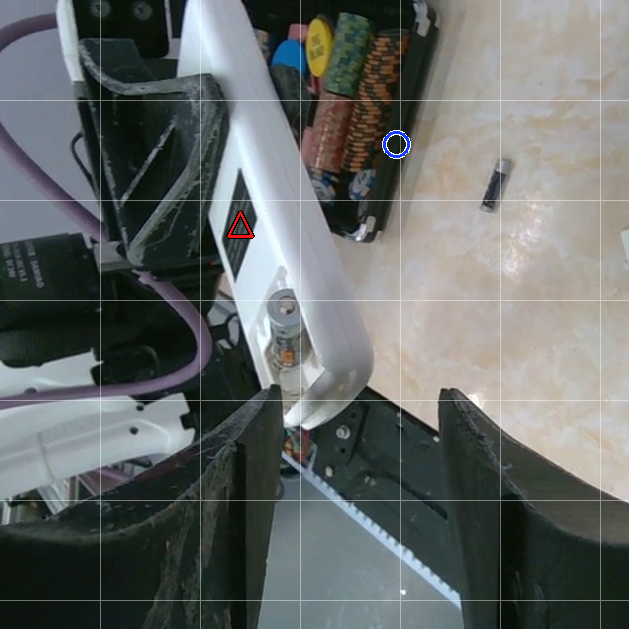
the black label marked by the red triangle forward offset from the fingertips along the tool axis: 5cm
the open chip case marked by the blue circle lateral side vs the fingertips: right
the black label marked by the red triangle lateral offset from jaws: 4cm left
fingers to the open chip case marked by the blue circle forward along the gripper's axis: 36cm
